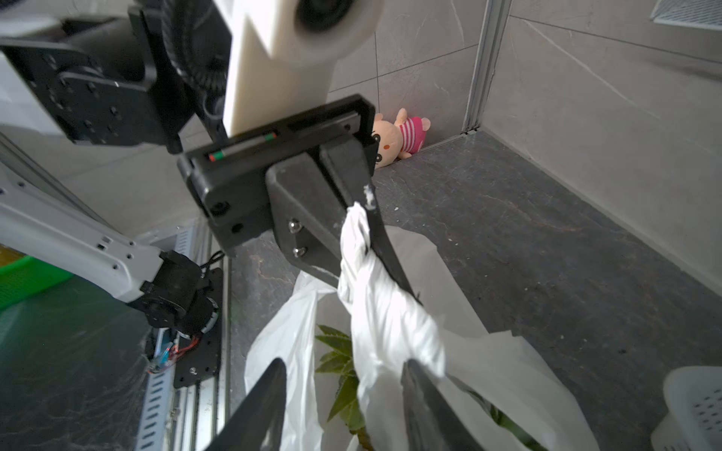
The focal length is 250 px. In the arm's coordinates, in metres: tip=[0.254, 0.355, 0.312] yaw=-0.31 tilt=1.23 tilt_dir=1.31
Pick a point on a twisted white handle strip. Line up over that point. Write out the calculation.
Twisted white handle strip: at (355, 234)
Going straight down, the gripper lands at: (349, 370)
Offset right in the picture ≈ 0.006 m
Offset up in the picture ≈ 0.039 m
Picture right, in the arm's axes = (cos(yaw), sin(yaw)) = (cos(-0.31), sin(-0.31)) = (0.952, -0.305)
Picture up, in the arm's axes = (-sin(yaw), cos(yaw)) = (0.305, 0.952)
Move = offset right · picture right + offset up · picture up = 0.006 · (0.952, -0.305) + 0.039 · (0.305, 0.952) = (0.018, 0.035) m
New position = tip + move = (0.254, 0.355) + (0.018, 0.035) = (0.272, 0.390) m
Distance to move = √(0.018² + 0.035²) = 0.039 m
Already lined up (within 0.02 m)? 0.039 ≥ 0.02, so no
